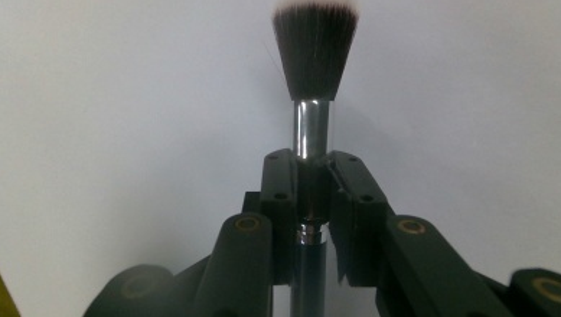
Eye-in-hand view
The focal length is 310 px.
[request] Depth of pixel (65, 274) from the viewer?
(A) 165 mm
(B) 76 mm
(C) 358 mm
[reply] A
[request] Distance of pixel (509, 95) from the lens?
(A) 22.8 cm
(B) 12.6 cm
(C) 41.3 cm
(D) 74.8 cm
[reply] B
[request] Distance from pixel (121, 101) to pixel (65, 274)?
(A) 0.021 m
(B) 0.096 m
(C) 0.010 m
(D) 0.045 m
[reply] B
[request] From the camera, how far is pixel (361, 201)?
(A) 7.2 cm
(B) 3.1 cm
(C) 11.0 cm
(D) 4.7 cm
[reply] A
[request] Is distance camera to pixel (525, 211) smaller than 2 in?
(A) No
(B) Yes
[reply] A
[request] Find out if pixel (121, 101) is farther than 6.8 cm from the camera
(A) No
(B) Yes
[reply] B
